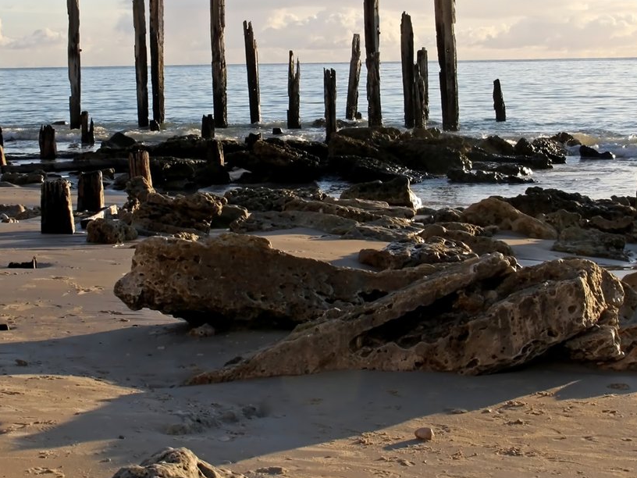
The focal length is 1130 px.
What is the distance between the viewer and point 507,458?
4.65 metres

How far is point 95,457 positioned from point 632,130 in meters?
32.3

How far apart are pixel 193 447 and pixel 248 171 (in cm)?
1761

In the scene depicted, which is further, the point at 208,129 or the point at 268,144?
the point at 208,129

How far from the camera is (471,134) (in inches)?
1228

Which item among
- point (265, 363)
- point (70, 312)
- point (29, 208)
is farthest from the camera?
point (29, 208)

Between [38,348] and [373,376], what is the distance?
1987 millimetres

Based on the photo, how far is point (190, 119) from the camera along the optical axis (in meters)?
45.6

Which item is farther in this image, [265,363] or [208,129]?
[208,129]

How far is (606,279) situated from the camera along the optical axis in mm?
6170

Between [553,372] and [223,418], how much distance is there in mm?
1898

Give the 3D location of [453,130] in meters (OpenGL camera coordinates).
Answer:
(3.47, 2.81, -29.66)

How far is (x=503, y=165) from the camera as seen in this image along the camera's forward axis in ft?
78.2

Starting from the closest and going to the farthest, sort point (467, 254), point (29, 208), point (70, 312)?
point (70, 312)
point (467, 254)
point (29, 208)

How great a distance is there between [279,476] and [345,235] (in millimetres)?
7579

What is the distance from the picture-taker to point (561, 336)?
5.81 metres

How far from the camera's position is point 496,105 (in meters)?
38.6

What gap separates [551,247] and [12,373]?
7131 mm

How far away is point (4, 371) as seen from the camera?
19.1 ft

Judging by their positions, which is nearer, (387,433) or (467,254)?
(387,433)

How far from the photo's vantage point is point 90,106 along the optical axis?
55.7m

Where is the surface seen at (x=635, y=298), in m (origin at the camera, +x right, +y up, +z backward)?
(2.15, -0.41, -7.83)

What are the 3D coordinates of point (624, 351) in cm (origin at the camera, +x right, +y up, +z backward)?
(164, -61, -617)
